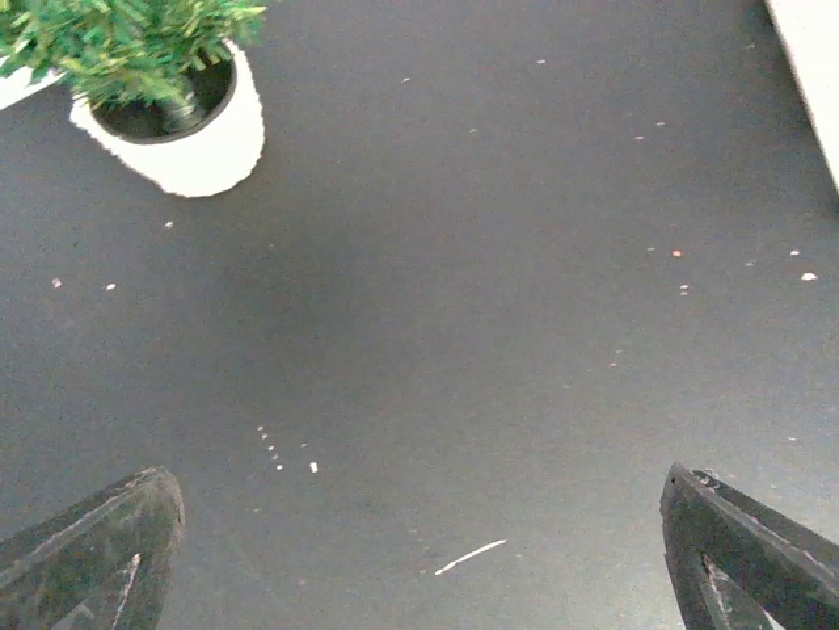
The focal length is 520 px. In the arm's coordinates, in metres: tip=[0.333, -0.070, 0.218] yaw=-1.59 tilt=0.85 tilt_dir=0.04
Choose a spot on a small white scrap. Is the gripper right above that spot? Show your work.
Small white scrap: pixel (496, 544)
Spot straight below the gripper: (449, 525)
Gap right in the picture ≈ 0.026 m
Gap up in the picture ≈ -0.009 m
Picture right, in the arm's axes = (cos(yaw), sin(yaw)) = (cos(-1.59), sin(-1.59)) = (-0.019, -1.000)
Picture up, in the arm's axes = (-sin(yaw), cos(yaw)) = (1.000, -0.019)
Move = gap right × picture right + gap up × picture up = 0.026 × (-0.019, -1.000) + (-0.009) × (1.000, -0.019) = (-0.009, -0.026) m
Target = tip + move = (0.333, -0.070) + (-0.009, -0.026) = (0.324, -0.096) m
Length of the move = √((-0.009)² + (-0.026)²) = 0.028 m
Lined up (within 0.02 m)? 0.028 ≥ 0.02, so no
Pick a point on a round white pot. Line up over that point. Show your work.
Round white pot: pixel (199, 163)
Spot straight below the gripper: (449, 525)
Gap right in the picture ≈ -0.162 m
Gap up in the picture ≈ 0.219 m
Picture right, in the arm's axes = (cos(yaw), sin(yaw)) = (cos(-1.59), sin(-1.59)) = (-0.019, -1.000)
Picture up, in the arm's axes = (-sin(yaw), cos(yaw)) = (1.000, -0.019)
Move = gap right × picture right + gap up × picture up = -0.162 × (-0.019, -1.000) + 0.219 × (1.000, -0.019) = (0.222, 0.158) m
Target = tip + move = (0.333, -0.070) + (0.222, 0.158) = (0.555, 0.088) m
Length of the move = √(0.222² + 0.158²) = 0.272 m
Lined up to begin with (within 0.02 m)? 0.272 ≥ 0.02, so no
